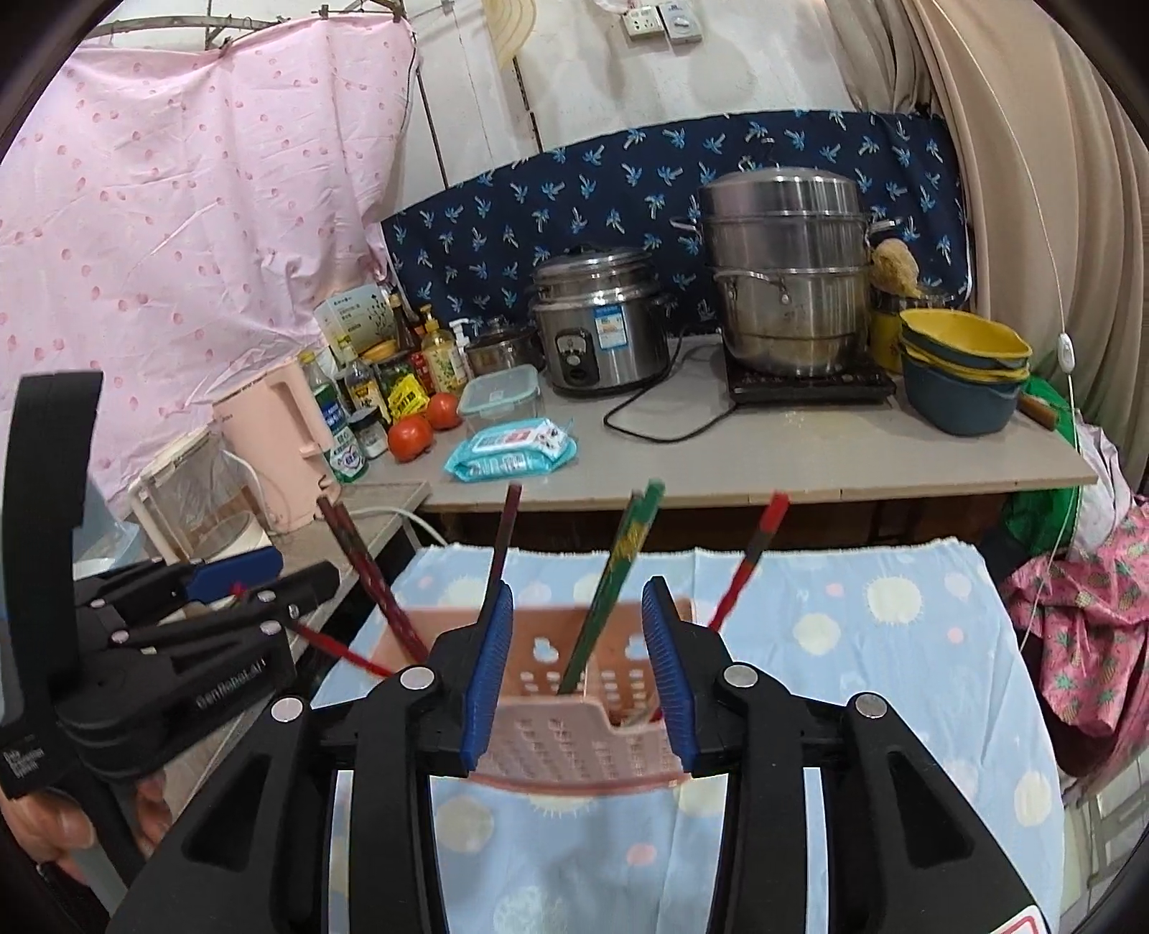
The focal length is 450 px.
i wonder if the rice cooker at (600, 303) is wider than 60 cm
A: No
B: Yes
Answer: A: No
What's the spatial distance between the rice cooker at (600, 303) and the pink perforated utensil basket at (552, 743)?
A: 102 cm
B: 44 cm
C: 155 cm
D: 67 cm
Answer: D: 67 cm
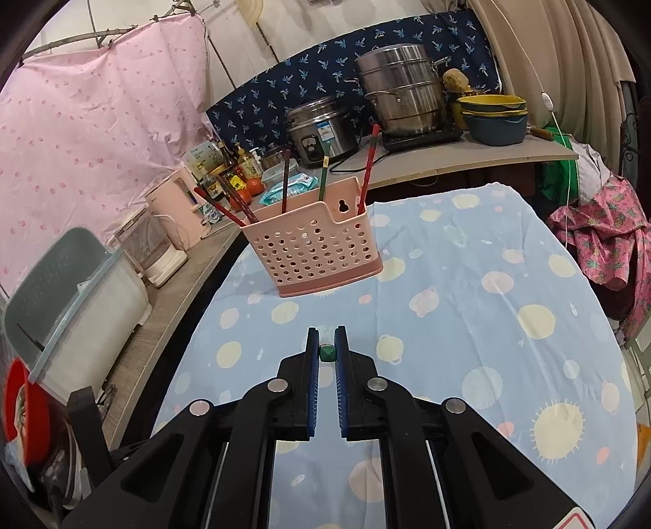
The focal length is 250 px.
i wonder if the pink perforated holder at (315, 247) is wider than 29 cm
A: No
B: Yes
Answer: A: No
